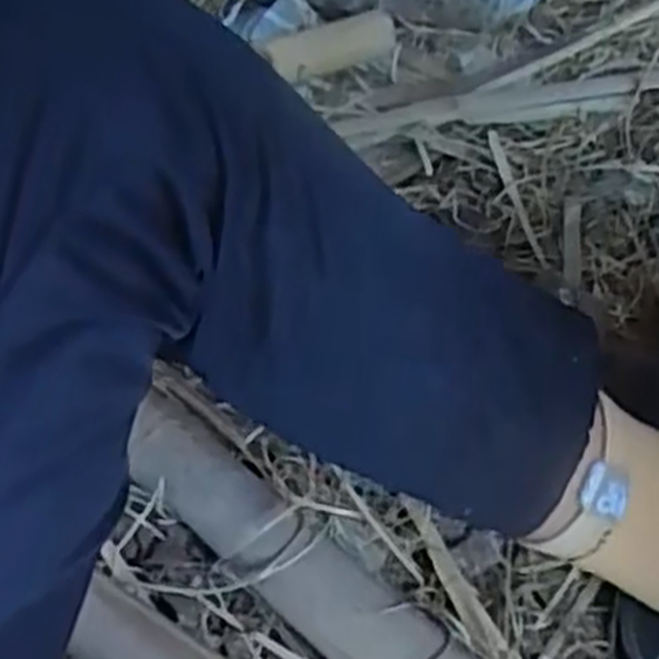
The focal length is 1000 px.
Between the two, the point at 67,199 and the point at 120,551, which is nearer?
the point at 67,199

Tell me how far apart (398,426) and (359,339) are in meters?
0.046

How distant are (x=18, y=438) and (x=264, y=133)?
5.94 inches

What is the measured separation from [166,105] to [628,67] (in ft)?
2.052

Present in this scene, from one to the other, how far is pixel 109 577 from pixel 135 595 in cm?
1.9

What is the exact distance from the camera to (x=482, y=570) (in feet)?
2.076

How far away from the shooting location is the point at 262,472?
0.656 meters

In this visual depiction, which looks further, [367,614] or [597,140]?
[597,140]

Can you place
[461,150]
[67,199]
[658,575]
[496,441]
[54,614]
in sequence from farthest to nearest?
[461,150], [658,575], [496,441], [54,614], [67,199]

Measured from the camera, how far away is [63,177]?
342 mm

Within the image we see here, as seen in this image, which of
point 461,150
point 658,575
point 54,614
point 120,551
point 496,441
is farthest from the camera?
point 461,150

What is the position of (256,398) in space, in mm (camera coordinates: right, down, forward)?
(-32, 30, 441)

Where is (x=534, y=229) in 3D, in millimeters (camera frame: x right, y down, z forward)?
(169, -82, 811)

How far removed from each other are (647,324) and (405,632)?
32.9cm

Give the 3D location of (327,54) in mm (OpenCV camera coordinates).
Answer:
(-2, -262, 932)

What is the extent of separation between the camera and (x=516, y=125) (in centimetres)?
84.9

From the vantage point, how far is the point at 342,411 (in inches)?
17.53

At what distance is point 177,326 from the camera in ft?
1.274

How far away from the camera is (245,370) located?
0.427 meters

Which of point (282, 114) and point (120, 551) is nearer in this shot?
point (282, 114)

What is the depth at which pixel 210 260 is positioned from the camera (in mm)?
379

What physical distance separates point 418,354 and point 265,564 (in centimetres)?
21.1

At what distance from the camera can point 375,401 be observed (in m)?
0.442
